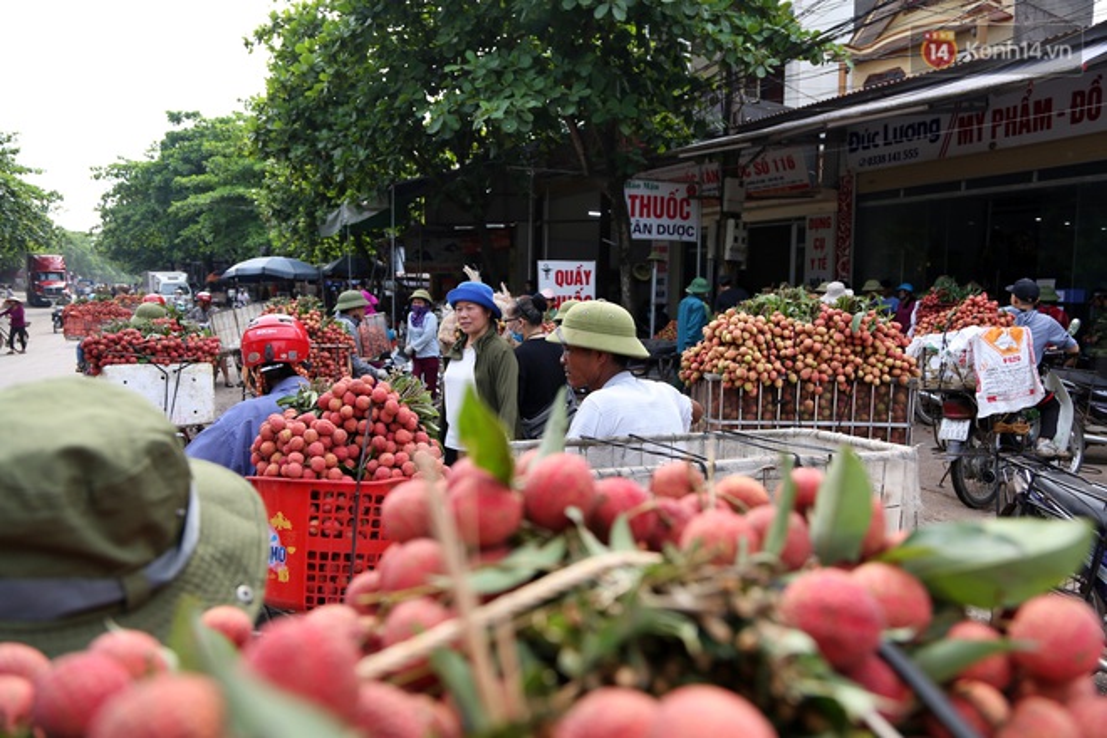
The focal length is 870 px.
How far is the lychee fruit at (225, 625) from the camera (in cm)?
42.6
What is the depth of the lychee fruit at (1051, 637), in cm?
37.7
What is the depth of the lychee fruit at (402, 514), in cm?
45.5
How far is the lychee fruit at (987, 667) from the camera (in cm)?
37.6
